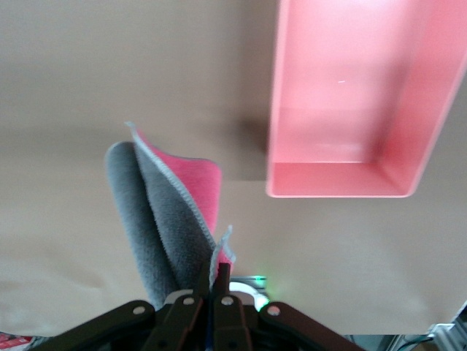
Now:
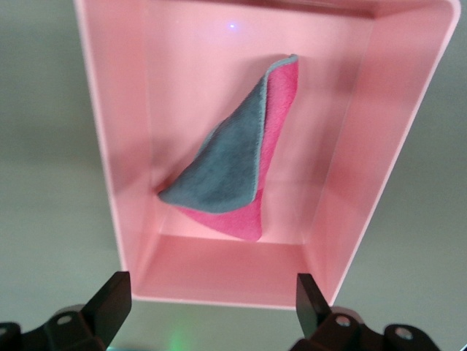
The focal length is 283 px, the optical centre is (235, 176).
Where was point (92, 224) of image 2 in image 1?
[220, 158]
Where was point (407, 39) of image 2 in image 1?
out of view
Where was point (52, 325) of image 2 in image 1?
on the gripper
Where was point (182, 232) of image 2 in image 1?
[287, 159]
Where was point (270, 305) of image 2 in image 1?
[369, 195]
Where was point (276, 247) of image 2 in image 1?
[359, 165]
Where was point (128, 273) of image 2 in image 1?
on the gripper
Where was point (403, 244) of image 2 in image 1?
[455, 156]
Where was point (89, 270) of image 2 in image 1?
hidden
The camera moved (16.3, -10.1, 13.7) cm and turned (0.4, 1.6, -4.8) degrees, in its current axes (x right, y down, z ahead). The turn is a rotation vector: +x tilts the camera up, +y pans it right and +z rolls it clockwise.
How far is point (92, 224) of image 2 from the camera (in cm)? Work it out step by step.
Match in image 1: (220, 158)
Lens distortion: small
Corrected for the turn = (220, 158) rotated by (-0.4, -1.6, 4.8) degrees = (214, 158)
Disparity in x = 214 - 92 = 122 px
Pixels from centre = 214 - 235 = -21 px
Depth = (focal length * move right - pixels from centre * move ahead) / disparity = (283 * 16.3 - (-21) * 13.7) / 122 = (4612.9 - (-287.7)) / 122 = 4900.6 / 122 = 40.2 cm
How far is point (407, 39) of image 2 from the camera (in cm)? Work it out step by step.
Match in image 1: out of view, so can't triangulate
Estimated depth ≈ 22.0 cm
